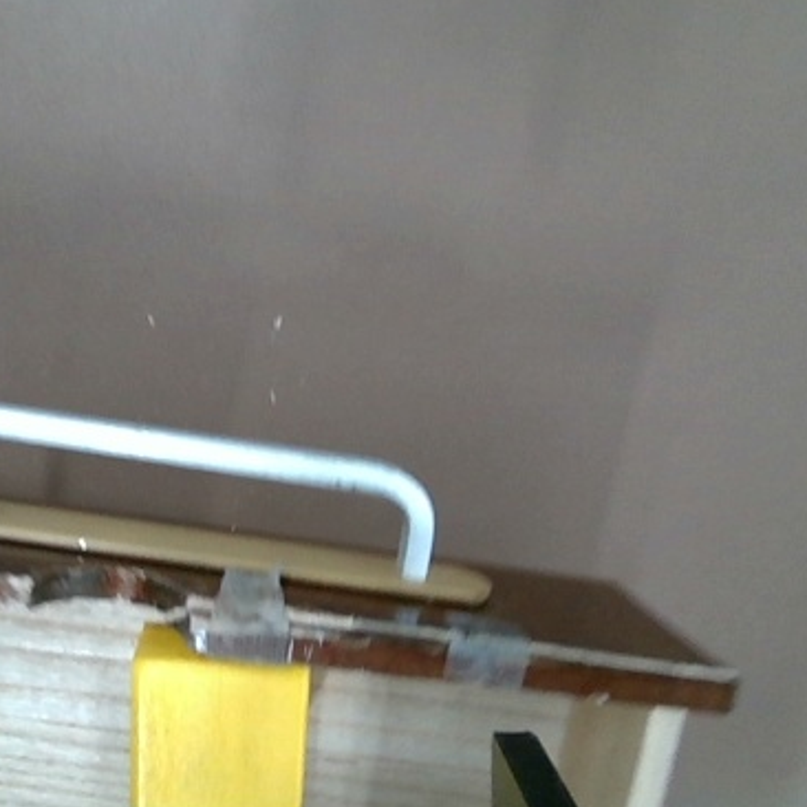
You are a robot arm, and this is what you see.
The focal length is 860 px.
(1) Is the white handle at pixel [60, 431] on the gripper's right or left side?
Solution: left
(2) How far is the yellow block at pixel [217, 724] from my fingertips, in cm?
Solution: 6.2
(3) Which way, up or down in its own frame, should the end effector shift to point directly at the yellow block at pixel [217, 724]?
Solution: down
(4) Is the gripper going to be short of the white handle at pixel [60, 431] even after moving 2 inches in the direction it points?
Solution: yep
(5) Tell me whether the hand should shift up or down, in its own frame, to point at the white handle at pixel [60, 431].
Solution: up
